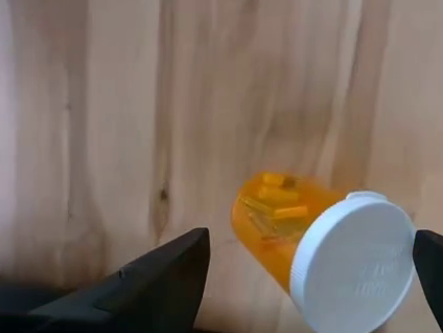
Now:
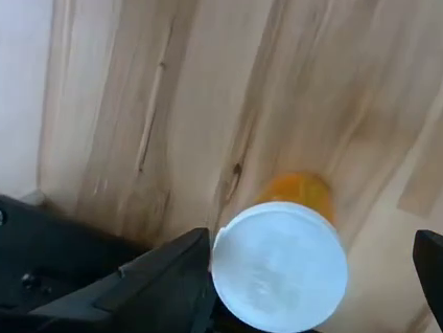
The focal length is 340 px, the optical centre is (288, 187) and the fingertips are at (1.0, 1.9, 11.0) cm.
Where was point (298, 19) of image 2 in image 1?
[188, 35]
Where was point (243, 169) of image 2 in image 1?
[170, 193]
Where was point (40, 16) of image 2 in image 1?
out of view
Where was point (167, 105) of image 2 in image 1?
[81, 146]
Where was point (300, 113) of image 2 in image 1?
[211, 127]
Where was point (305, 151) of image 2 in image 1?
[225, 161]
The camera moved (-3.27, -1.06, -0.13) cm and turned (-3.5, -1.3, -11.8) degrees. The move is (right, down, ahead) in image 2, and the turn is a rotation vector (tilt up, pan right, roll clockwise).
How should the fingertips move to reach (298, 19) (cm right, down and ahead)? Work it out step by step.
Same point in image 1: (188, 35)
Lens distortion: small
Corrected for the turn = (188, 35) rotated by (3.5, 1.3, 11.8) degrees = (229, -7)
Shift in x = 229 - 298 = -69 px
Pixels from centre = 229 - 288 = -59 px
Depth = (focal length * move right - pixels from centre * move ahead) / shift = (340 * (-3.27) - (-59) * (-0.13)) / (-69) = (-1111.8 - 7.67) / (-69) = -1119.47 / (-69) = 16.2 cm
Right of the camera = (x - centre x) * depth / focal length = (298 - 288) * 16.2 / 340 = 0.5 cm
Down from the camera = (y - centre y) * depth / focal length = (19 - 187) * 16.2 / 340 = -8.0 cm
From the fingertips = (right, down, depth) - fingertips = (0.5, -8.0, 16.2) - (1.0, 1.9, 11.0) = (-0.5, -9.9, 5.2) cm
Would the fingertips close on that exact spot? no
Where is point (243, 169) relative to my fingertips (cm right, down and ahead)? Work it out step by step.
Same point in image 1: (170, 193)
Lens distortion: small
Corrected for the turn = (170, 193) rotated by (3.5, 1.3, 11.8) degrees = (182, 149)
Shift in x = 182 - 243 = -61 px
Pixels from centre = 182 - 288 = -106 px
Depth = (focal length * move right - pixels from centre * move ahead) / shift = (340 * (-3.27) - (-106) * (-0.13)) / (-61) = (-1111.8 - 13.78) / (-61) = -1125.58 / (-61) = 18.5 cm
Right of the camera = (x - centre x) * depth / focal length = (243 - 288) * 18.5 / 340 = -2.4 cm
Down from the camera = (y - centre y) * depth / focal length = (169 - 187) * 18.5 / 340 = -1.0 cm
From the fingertips = (right, down, depth) - fingertips = (-2.4, -1.0, 18.5) - (1.0, 1.9, 11.0) = (-3.4, -2.9, 7.5) cm
Would the fingertips close on that exact spot? no
